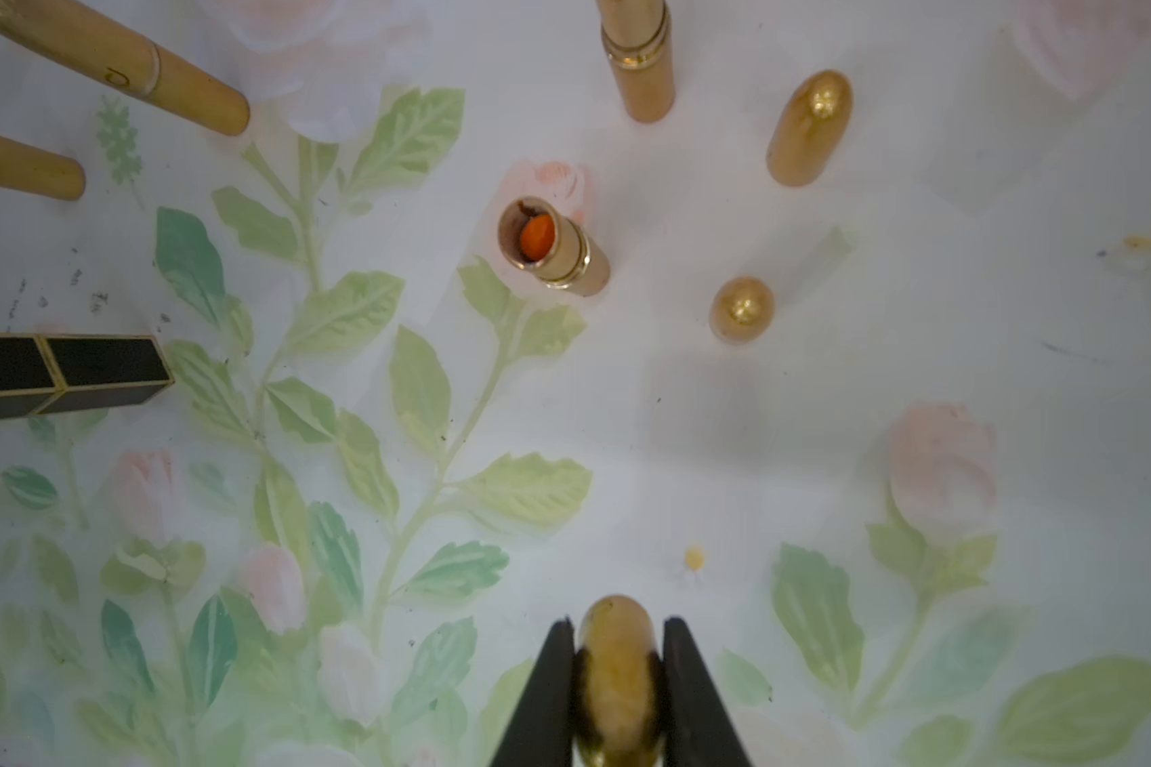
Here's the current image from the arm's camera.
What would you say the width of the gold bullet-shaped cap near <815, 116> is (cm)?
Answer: 1.7 cm
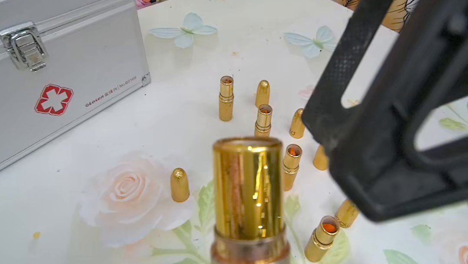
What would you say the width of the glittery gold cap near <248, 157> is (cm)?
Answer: 1.5 cm
